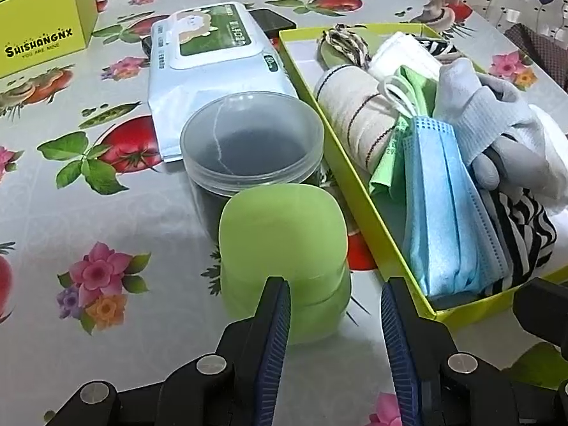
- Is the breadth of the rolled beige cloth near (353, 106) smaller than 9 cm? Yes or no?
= yes
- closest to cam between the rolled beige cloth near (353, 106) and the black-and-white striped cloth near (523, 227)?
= black-and-white striped cloth
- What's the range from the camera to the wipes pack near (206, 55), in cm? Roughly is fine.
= 23
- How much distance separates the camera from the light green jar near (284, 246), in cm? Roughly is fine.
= 14
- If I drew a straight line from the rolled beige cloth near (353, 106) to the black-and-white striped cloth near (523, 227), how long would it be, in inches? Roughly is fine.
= 5
